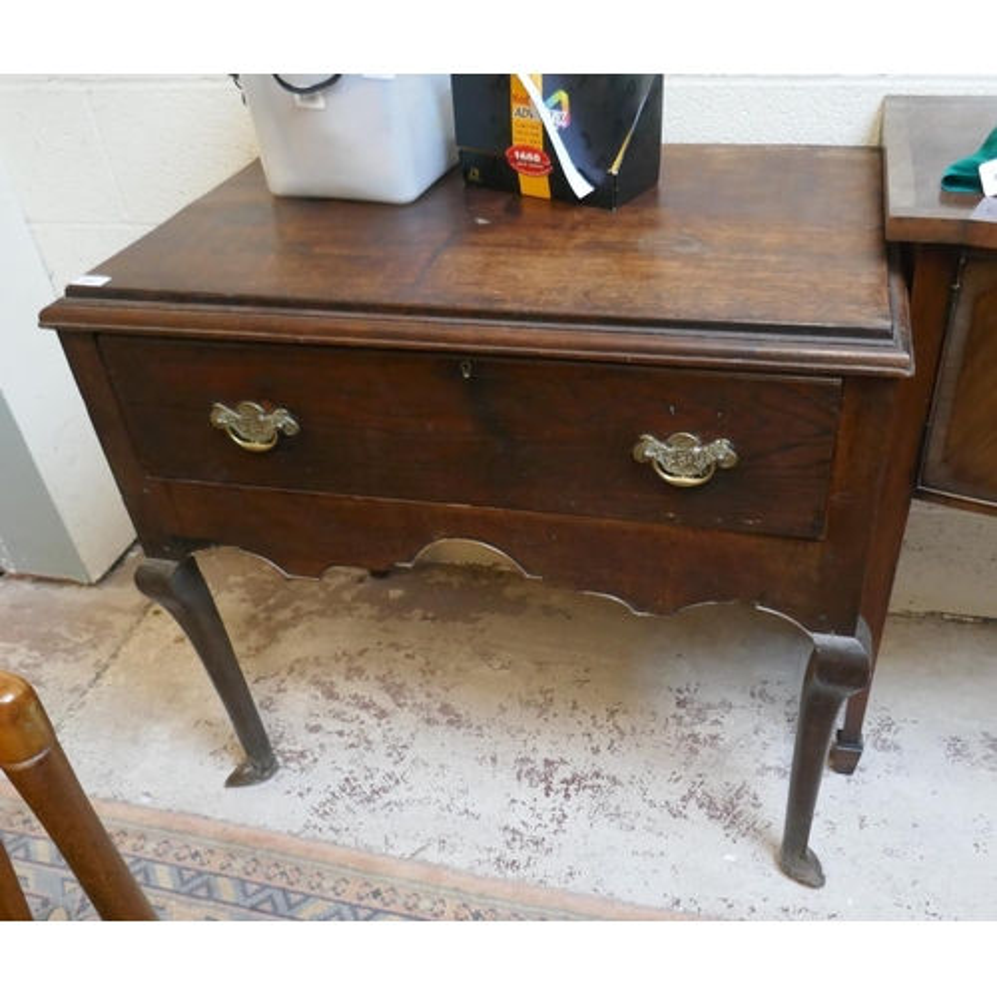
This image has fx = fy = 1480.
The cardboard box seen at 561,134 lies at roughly 1645 mm from the camera.
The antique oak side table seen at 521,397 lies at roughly 1498 mm from the camera.
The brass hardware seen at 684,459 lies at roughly 1477 mm from the camera.
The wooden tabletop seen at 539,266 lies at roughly 1544 mm from the camera.
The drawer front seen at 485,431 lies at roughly 1532 mm from the camera.
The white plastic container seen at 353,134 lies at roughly 1692 mm from the camera.
